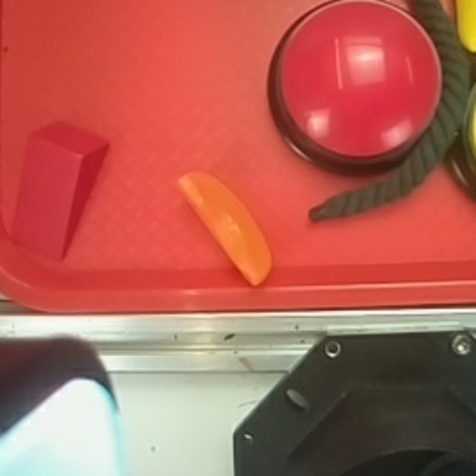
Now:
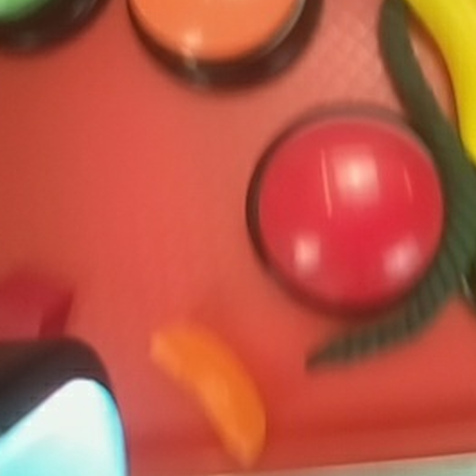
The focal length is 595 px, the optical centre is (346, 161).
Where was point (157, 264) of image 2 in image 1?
[185, 128]
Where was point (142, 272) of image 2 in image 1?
[172, 133]
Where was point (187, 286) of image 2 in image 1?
[210, 148]
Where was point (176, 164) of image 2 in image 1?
[209, 43]
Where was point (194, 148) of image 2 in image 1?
[226, 30]
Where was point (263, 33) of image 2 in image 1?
out of view
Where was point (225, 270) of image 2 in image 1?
[244, 137]
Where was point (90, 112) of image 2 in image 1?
out of view
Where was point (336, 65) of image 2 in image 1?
out of view
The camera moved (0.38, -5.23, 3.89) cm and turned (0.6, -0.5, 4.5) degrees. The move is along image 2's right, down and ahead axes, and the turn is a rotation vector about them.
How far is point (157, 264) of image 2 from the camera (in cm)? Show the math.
Same point in image 1: (185, 128)
Lens distortion: small
Corrected for the turn = (185, 128) rotated by (-0.6, 0.5, -4.5) degrees = (189, 147)
Disparity in y = 147 - 264 = -117 px
Pixels from centre = 147 - 161 = -14 px
Depth = (focal length * move down - pixels from centre * move ahead) / disparity = (595 * (-5.23) - (-14) * 3.89) / (-117) = (-3111.85 - (-54.46)) / (-117) = -3057.39 / (-117) = 26.1 cm
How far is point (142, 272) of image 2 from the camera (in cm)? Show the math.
Same point in image 1: (172, 133)
Lens distortion: small
Corrected for the turn = (172, 133) rotated by (-0.6, 0.5, -4.5) degrees = (176, 153)
Disparity in y = 153 - 272 = -119 px
Pixels from centre = 153 - 161 = -8 px
Depth = (focal length * move down - pixels from centre * move ahead) / disparity = (595 * (-5.23) - (-8) * 3.89) / (-119) = (-3111.85 - (-31.12)) / (-119) = -3080.73 / (-119) = 25.9 cm
